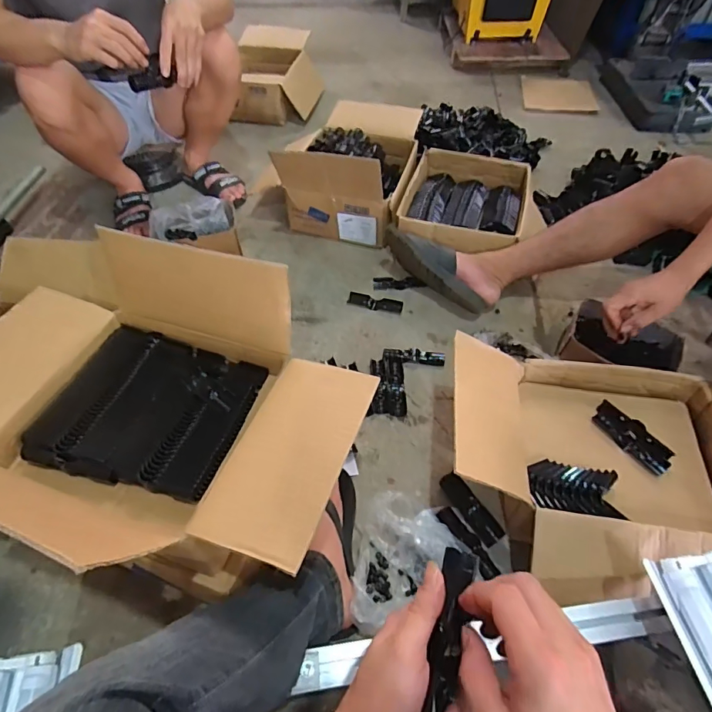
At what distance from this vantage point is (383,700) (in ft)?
0.936

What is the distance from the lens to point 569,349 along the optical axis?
925 millimetres

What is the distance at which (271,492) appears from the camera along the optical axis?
0.515 metres

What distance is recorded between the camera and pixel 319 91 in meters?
1.721

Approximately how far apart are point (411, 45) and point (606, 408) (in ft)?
6.899

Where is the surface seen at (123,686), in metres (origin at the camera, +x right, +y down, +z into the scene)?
(-0.174, 0.247, 0.342)

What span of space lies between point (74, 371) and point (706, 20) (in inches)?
105.46

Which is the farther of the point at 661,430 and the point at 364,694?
the point at 661,430

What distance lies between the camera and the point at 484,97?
1.846 meters

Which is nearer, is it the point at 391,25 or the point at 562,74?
the point at 562,74

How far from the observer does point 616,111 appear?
1.737 metres

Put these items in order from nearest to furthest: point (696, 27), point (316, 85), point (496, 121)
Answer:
point (496, 121) < point (316, 85) < point (696, 27)

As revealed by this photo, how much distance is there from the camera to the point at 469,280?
1.066m

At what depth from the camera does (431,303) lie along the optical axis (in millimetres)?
1085

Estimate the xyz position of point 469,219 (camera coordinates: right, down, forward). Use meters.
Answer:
(0.291, -0.348, 1.169)

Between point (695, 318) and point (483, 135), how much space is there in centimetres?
83.6

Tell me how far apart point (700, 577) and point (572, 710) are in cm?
41.3

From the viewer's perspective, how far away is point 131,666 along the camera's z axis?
0.370 m

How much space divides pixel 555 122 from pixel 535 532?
63.59 inches

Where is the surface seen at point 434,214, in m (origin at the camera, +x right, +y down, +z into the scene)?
(0.203, -0.363, 1.175)

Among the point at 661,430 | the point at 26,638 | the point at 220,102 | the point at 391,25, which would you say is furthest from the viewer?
the point at 391,25

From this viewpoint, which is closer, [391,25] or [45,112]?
[45,112]

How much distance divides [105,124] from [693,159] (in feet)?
4.076
